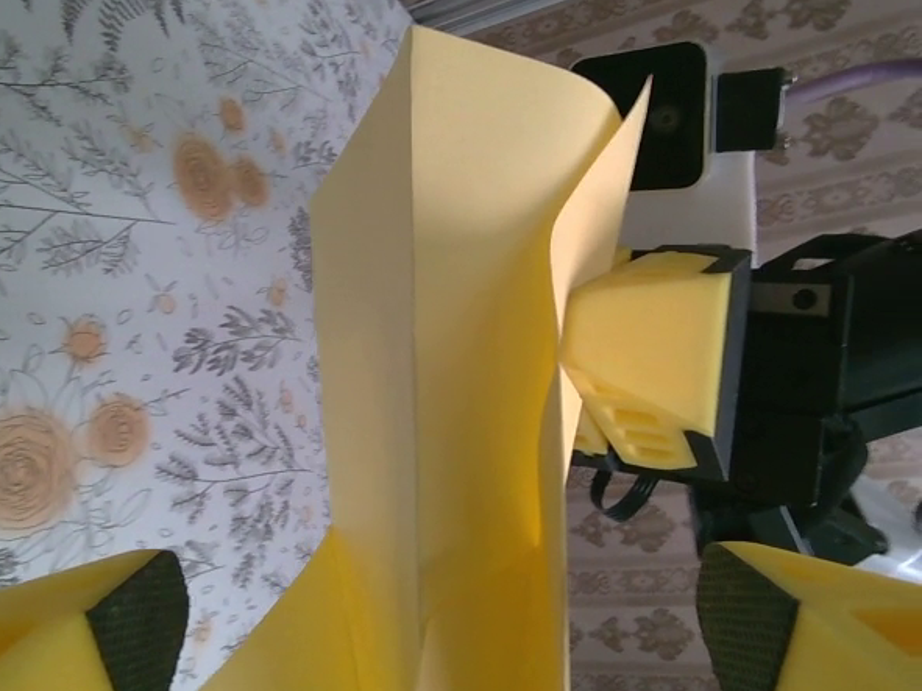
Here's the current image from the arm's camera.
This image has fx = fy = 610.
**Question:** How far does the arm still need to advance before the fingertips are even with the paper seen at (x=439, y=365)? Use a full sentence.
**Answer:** The paper seen at (x=439, y=365) lies ahead of the gripper tips, along the gripper axis, by 1.6 cm.

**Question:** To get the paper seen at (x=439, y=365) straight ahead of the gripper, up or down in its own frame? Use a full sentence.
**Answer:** In the gripper's frame, the vertical direction toward the paper seen at (x=439, y=365) is up.

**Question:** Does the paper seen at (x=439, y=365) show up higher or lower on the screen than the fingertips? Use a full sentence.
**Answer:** In the image, the paper seen at (x=439, y=365) appears higher than the fingertips.

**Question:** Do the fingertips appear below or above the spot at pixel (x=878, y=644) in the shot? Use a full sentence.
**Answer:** In the shot, the fingertips are above the spot at pixel (x=878, y=644).

